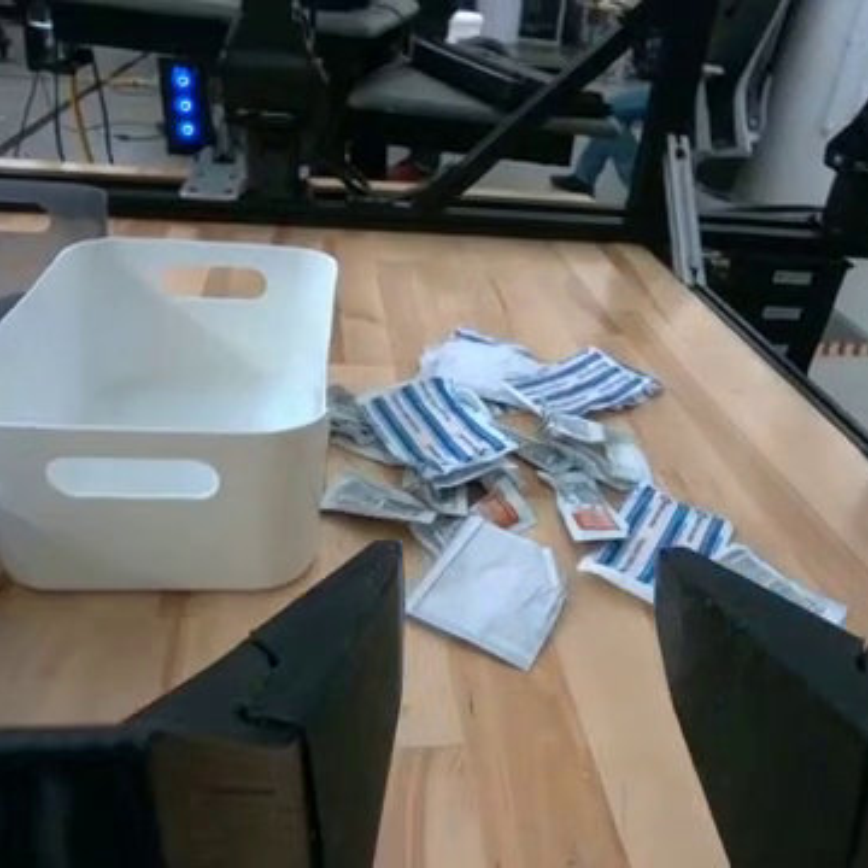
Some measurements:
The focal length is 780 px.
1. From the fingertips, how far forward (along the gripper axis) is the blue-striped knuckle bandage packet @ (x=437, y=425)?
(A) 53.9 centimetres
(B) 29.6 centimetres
(B) 29.6 centimetres
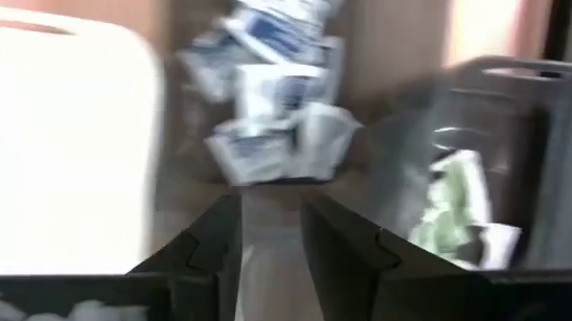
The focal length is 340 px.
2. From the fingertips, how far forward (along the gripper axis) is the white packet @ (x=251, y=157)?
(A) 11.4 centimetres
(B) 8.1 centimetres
(A) 11.4 centimetres
